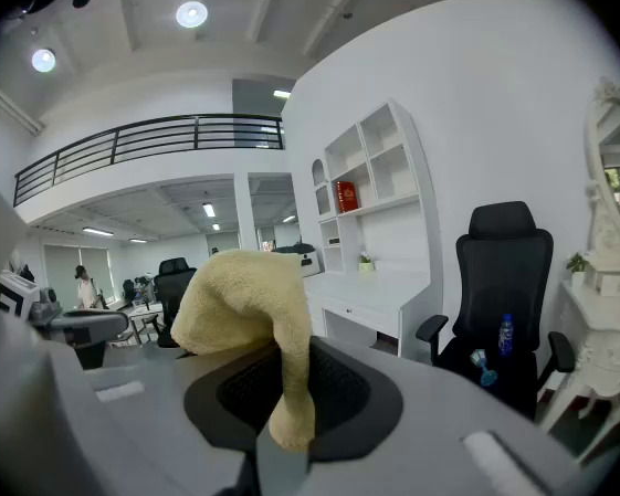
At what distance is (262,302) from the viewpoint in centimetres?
8.0

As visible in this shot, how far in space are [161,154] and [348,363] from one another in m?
3.439

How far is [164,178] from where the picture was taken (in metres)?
1.940

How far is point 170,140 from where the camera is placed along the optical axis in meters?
2.043

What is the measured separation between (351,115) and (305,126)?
0.972m

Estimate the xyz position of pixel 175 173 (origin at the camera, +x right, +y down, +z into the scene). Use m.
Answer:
(-2.042, -1.169, 2.013)

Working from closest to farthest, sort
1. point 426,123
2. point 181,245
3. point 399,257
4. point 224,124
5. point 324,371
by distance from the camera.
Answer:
point 324,371 < point 426,123 < point 399,257 < point 224,124 < point 181,245

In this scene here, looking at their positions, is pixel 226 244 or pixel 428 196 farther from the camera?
pixel 226 244

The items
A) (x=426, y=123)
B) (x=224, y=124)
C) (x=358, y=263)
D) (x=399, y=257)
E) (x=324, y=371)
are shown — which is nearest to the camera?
(x=324, y=371)

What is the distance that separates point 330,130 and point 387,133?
77.0 centimetres

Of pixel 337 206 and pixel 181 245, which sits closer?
pixel 337 206

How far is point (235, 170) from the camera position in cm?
240.2

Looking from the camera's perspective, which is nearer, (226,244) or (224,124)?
(224,124)

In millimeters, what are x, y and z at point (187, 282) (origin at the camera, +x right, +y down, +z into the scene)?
(-1360, 369, 1563)

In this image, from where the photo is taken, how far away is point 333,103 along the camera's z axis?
1.483 m

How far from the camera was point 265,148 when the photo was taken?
2622mm

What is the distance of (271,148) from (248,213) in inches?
50.32

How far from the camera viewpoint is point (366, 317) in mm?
753

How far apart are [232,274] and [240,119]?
3697 mm

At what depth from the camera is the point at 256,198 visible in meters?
3.895

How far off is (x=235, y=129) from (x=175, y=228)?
2937 millimetres

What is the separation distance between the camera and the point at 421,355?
2.516ft

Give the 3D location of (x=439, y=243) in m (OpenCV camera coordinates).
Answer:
(0.798, -0.036, 0.895)
